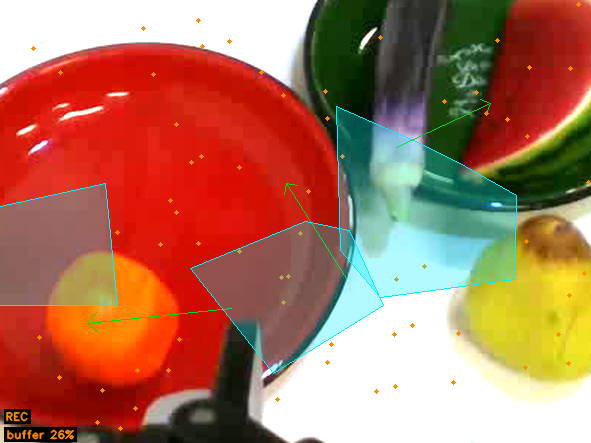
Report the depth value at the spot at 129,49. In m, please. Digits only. 0.541
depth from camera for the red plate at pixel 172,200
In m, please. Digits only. 0.524
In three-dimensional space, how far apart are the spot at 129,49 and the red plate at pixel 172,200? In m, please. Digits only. 0.097
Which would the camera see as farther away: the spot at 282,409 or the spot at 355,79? spot at 355,79
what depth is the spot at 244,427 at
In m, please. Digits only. 0.125
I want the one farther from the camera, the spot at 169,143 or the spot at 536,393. spot at 169,143
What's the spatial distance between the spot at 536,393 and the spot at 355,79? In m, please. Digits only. 0.221
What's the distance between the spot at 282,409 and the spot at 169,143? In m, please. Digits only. 0.176
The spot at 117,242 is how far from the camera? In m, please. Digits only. 0.511
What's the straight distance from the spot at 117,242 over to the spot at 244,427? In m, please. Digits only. 0.397
